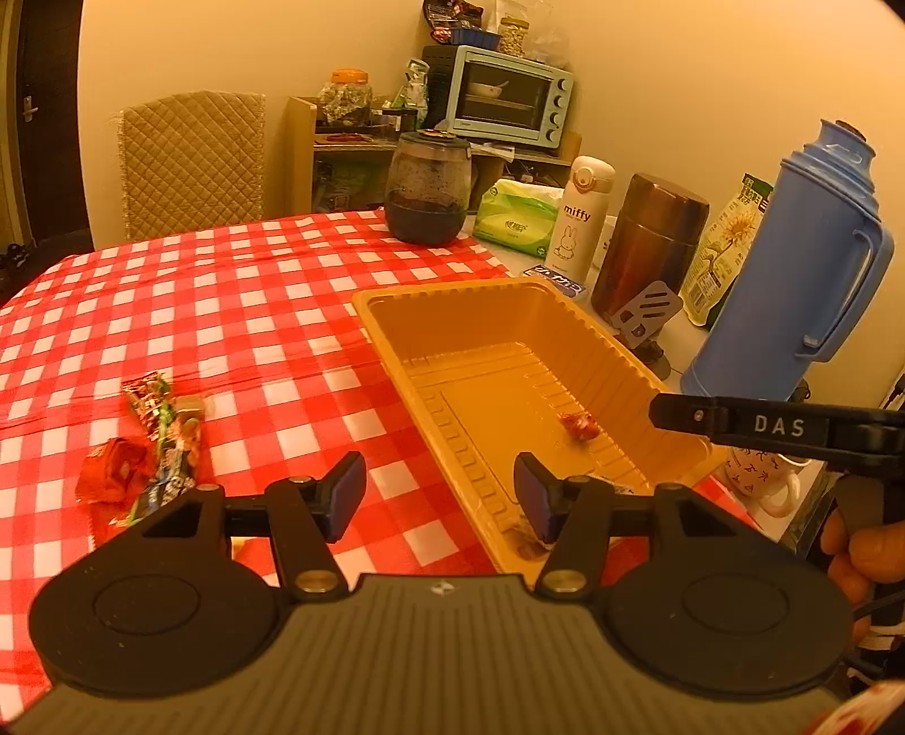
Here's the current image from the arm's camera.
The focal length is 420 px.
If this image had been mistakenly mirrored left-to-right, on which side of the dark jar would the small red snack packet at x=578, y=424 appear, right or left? Left.
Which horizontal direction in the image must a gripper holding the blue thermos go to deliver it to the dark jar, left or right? Left.
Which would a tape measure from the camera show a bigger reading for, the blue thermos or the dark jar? The dark jar.
